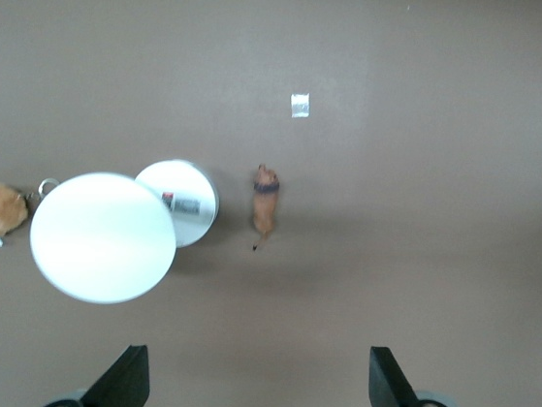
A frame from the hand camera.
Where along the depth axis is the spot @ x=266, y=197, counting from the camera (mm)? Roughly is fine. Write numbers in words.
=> Four hundred eighty millimetres.
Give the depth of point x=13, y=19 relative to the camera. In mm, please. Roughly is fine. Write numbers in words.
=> Five hundred three millimetres.
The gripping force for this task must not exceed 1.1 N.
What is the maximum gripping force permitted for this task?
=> 1.1 N
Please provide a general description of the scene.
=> A plain greyish-brown surface holds a large white round object that overlaps a smaller round white object with a label. A small brown animal-like figure with a dark band lies near the centre, and another brown object is partly visible at the left edge. A small silvery square sits farther up on the surface.
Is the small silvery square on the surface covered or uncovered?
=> The small silvery square is uncovered.
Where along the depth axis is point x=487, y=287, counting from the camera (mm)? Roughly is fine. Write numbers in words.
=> Five hundred sixty-nine millimetres.
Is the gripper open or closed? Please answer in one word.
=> Open
